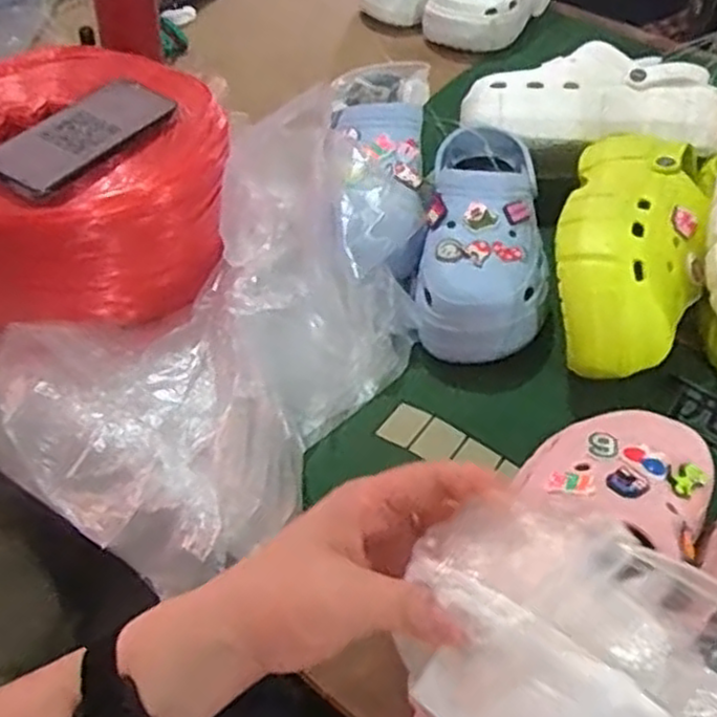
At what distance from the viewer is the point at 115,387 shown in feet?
1.953

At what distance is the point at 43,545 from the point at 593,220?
2.838ft

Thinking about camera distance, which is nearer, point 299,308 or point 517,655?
point 517,655

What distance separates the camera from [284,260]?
670 mm

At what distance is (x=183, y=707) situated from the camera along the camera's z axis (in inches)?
14.01

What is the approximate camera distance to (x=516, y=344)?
0.630 meters

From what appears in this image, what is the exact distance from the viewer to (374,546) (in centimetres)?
34.8

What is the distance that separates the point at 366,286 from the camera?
2.052 feet

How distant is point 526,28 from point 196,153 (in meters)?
0.682

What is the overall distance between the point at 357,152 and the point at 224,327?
20.4 cm

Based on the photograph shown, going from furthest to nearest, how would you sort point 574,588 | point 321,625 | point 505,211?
point 505,211 > point 321,625 > point 574,588

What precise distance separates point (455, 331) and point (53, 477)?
1.086 ft

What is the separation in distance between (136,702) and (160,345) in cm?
31.8

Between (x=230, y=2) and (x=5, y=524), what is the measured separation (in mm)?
814

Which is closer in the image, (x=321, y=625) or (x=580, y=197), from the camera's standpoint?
(x=321, y=625)

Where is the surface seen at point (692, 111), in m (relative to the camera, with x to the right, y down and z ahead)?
(0.323, -0.239, 0.736)

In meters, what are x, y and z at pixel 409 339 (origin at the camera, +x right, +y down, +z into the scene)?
(0.043, -0.017, 0.648)

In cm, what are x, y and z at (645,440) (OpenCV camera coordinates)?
(18.6, 5.3, 50.1)

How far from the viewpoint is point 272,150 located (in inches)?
26.43

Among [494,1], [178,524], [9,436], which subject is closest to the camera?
[178,524]

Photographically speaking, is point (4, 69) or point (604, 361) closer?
point (604, 361)

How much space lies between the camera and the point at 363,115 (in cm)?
72.7

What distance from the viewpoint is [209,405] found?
57.8 cm
